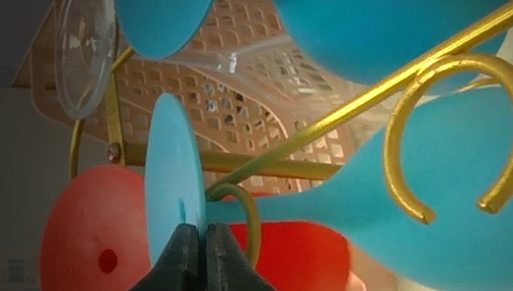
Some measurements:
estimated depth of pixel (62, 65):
27.4 cm
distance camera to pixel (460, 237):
16.9 cm
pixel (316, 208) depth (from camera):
16.3 cm
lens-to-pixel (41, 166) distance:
60.9 cm
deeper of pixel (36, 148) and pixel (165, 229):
pixel (36, 148)
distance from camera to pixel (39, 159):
61.2 cm
